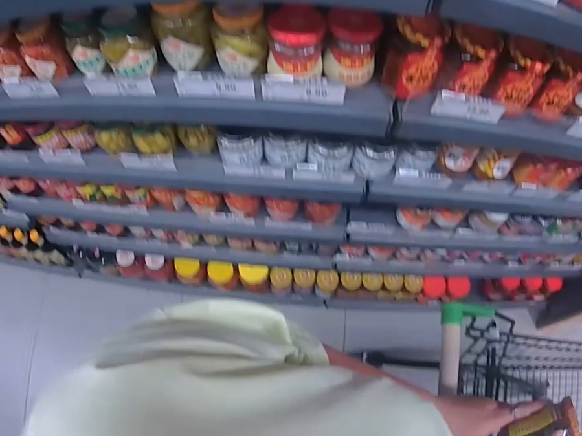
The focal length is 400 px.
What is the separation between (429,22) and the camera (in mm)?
399

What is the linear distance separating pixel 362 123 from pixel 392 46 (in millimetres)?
108

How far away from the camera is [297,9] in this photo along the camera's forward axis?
1.374 feet

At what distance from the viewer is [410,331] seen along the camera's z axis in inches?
49.10

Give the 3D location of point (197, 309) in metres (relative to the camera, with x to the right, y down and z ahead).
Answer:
(-0.073, 0.072, 0.303)

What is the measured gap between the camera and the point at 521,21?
1.269ft

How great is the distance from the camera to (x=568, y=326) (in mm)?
1328

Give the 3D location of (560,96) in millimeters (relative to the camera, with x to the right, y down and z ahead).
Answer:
(367, -157, 431)

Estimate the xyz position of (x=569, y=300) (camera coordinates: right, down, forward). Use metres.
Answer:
(1.049, 0.326, 1.213)

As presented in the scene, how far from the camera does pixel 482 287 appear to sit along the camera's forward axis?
48.21 inches

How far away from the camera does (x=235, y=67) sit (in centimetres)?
45.5

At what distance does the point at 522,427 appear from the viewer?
34.2cm

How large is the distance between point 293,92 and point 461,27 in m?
0.219

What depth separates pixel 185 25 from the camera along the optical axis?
42.4 centimetres
